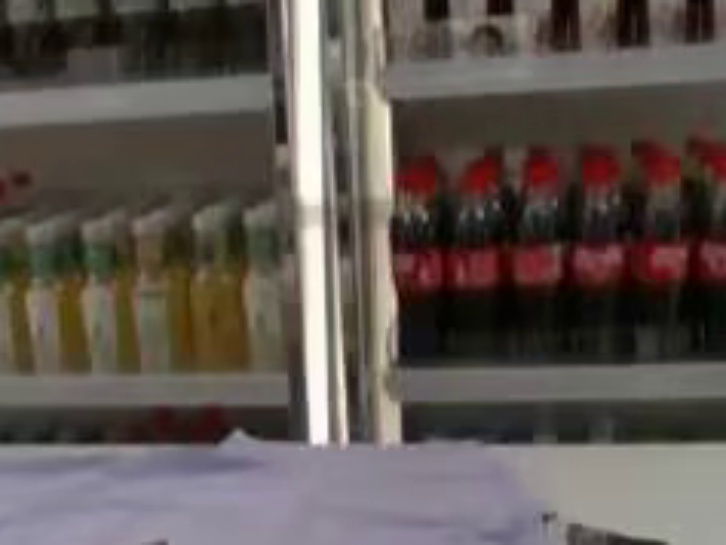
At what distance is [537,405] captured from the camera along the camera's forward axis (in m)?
1.39

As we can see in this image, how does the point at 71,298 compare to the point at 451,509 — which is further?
the point at 71,298

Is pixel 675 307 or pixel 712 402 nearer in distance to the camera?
pixel 675 307

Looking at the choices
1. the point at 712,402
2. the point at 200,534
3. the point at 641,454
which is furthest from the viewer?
the point at 712,402

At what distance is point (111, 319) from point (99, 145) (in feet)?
1.43

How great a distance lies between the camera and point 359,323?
47.53 inches

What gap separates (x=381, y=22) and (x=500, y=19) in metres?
0.14

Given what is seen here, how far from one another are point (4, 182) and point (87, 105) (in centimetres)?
30.9

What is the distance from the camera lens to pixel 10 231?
4.397 feet

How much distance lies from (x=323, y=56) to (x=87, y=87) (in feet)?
1.18

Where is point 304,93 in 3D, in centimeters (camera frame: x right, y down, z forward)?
(-6.3, -19.0, 110.5)

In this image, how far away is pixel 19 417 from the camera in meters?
1.58

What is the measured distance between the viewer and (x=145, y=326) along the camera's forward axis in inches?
50.88

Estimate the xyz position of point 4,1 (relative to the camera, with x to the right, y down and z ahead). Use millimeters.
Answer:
(-461, -346, 1320)

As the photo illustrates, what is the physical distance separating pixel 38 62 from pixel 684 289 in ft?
2.83

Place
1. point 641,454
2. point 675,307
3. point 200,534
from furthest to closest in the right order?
point 675,307 → point 641,454 → point 200,534

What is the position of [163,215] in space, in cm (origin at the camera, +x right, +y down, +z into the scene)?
(-25.8, -7.2, 131.7)

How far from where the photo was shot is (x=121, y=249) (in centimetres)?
131.3

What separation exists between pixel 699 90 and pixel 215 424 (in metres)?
0.85

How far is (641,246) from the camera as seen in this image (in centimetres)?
118.5

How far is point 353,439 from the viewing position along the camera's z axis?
3.950 ft

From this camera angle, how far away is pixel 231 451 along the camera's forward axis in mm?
698

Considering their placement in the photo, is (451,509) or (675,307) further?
(675,307)
